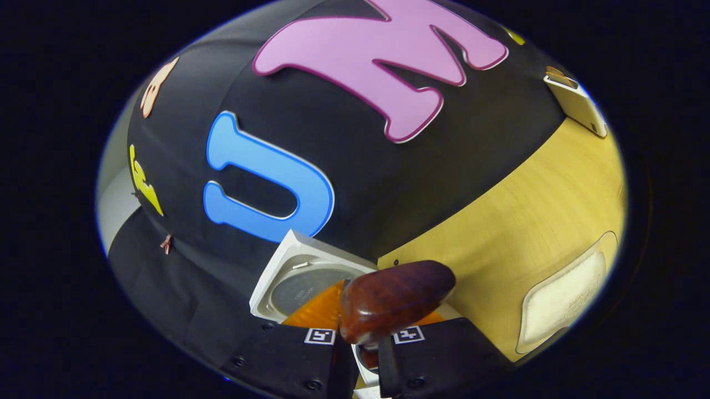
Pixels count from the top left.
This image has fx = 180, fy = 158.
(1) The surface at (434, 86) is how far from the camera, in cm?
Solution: 18.7
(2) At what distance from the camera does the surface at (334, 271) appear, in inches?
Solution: 10.4
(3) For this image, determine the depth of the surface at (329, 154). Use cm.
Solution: 27.5
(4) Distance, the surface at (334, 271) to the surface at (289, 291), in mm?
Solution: 90
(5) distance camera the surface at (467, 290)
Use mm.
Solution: 331
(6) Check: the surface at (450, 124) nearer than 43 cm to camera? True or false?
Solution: True
